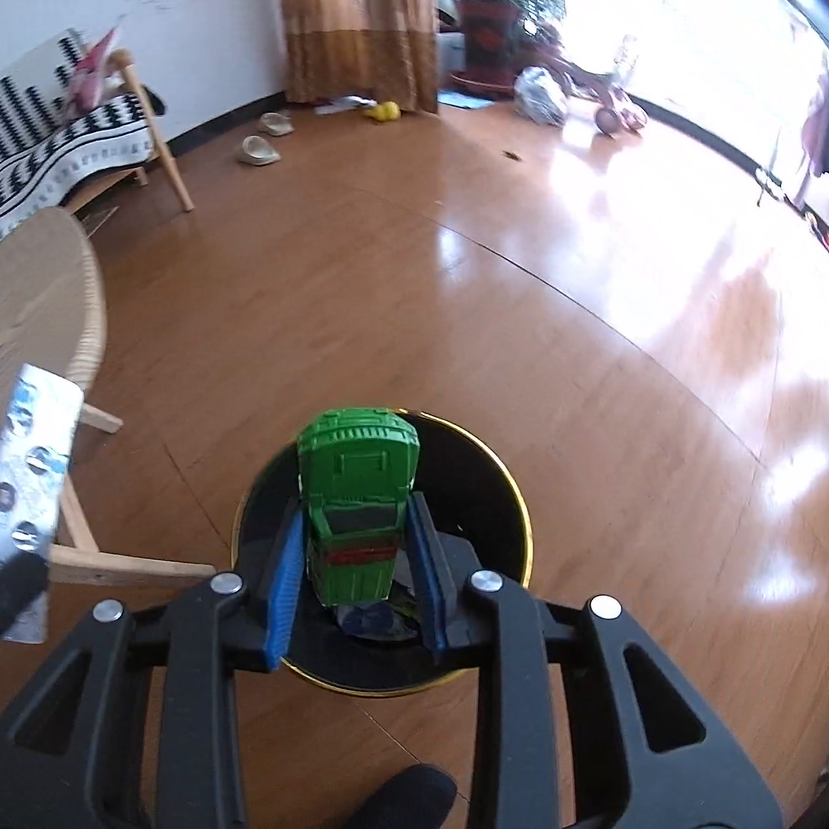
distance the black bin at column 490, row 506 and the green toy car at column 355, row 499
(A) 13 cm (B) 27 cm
B
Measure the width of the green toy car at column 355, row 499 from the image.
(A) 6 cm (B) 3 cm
B
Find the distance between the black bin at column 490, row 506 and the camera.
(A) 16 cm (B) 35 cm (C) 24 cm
B
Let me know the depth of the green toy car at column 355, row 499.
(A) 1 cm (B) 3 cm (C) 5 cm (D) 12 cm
D
